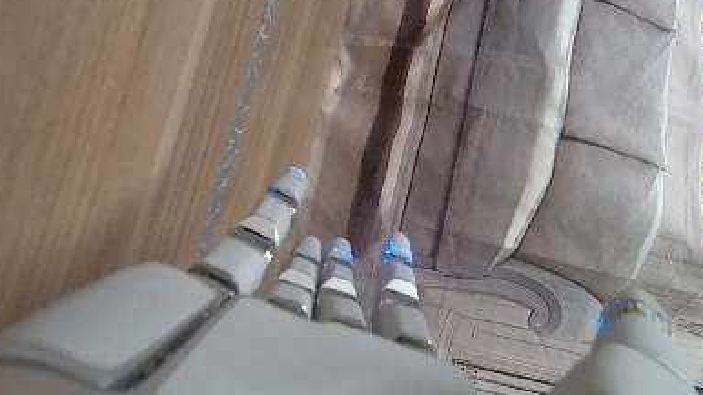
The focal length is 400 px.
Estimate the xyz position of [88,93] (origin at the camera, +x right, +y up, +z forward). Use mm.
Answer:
(-91, 33, 153)

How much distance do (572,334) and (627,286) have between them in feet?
0.304

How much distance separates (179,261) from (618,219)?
0.485m

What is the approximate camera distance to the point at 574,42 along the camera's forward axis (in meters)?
0.513

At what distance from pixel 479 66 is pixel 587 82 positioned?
0.140 m

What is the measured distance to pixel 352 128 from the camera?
55.1 centimetres

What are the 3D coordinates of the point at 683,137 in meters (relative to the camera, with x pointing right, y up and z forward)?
(0.441, 0.073, 0.503)

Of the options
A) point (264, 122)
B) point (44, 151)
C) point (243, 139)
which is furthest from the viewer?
point (264, 122)

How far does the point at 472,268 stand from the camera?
499mm

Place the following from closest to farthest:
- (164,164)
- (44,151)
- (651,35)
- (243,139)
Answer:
(44,151) → (164,164) → (243,139) → (651,35)

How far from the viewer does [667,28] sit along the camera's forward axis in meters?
0.531

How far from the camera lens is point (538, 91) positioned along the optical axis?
0.498 m

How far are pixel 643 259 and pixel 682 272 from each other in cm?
5.7

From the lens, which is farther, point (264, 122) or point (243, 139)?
point (264, 122)

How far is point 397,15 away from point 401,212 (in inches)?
10.16

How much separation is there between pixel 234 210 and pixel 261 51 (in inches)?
4.33

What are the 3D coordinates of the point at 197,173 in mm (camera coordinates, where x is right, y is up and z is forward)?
(-89, 12, 249)

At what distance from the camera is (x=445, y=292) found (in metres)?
0.512

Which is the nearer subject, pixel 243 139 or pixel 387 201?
pixel 243 139

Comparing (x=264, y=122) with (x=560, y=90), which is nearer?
(x=264, y=122)

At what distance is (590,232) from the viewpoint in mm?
476

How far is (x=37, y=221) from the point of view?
14.4 cm

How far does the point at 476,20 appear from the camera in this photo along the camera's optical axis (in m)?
0.540
